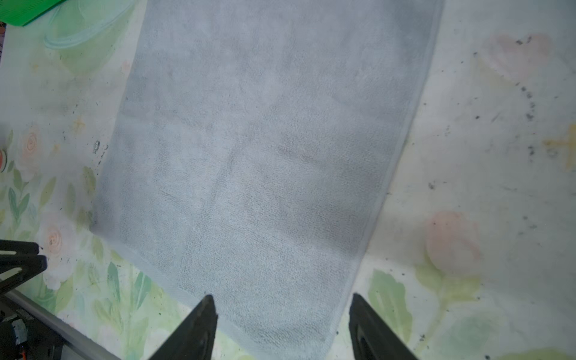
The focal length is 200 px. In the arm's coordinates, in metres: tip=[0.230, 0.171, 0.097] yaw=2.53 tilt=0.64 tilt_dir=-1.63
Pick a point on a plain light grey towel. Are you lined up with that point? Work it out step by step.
Plain light grey towel: at (273, 93)
Where the gripper would land if lowered vertically: (316, 257)
Gap right in the picture: about -0.041 m
Gap up in the picture: about 0.147 m
Picture right, in the arm's axes = (cos(yaw), sin(yaw)) = (cos(2.53), sin(2.53)) = (-0.819, 0.574)
Picture up, in the arm's axes = (-sin(yaw), cos(yaw)) = (-0.574, -0.819)
Move = gap right * picture right + gap up * picture up = -0.041 * (-0.819, 0.574) + 0.147 * (-0.574, -0.819) = (-0.051, -0.144) m
Goal = tip + move = (0.230, 0.171) + (-0.051, -0.144) = (0.179, 0.027) m
Distance to move = sqrt((-0.051)^2 + (-0.144)^2) = 0.153 m
Lined up (within 0.02 m)? 0.153 >= 0.02, so no
